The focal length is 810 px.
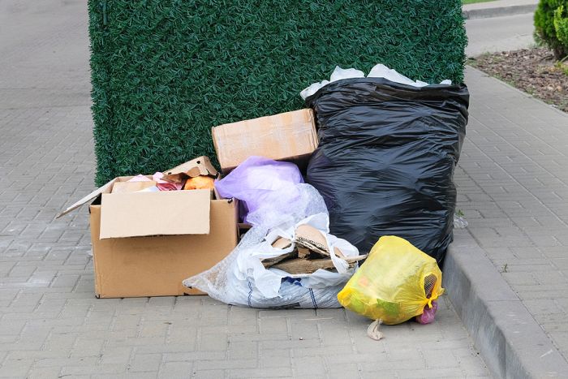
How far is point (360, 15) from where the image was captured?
5332 millimetres

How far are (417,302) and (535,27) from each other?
8.55 metres

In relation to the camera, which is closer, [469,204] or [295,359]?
[295,359]

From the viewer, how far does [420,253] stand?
4223 mm

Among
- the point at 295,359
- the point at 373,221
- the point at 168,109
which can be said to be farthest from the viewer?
the point at 168,109

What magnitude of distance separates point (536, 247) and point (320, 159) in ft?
4.47

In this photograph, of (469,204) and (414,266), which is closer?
(414,266)

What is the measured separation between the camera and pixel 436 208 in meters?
4.66

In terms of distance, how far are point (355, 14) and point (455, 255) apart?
70.5 inches

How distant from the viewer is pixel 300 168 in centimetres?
524

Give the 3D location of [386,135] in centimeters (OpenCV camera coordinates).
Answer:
(60, -31, 471)

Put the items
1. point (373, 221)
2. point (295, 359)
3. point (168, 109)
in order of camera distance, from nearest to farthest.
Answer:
1. point (295, 359)
2. point (373, 221)
3. point (168, 109)

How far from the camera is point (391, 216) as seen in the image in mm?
4602

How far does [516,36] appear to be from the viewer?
577 inches

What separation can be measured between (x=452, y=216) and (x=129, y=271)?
1.90 meters

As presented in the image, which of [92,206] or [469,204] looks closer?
[92,206]

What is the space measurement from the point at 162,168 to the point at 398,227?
182 cm

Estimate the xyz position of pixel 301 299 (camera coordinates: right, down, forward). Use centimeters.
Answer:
(9, 59, 436)

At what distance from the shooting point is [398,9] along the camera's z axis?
5.33 m

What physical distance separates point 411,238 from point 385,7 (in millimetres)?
1640

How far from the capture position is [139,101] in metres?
5.43

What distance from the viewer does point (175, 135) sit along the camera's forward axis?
5.51 metres

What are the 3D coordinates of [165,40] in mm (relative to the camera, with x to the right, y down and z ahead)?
(-778, -978, 5328)
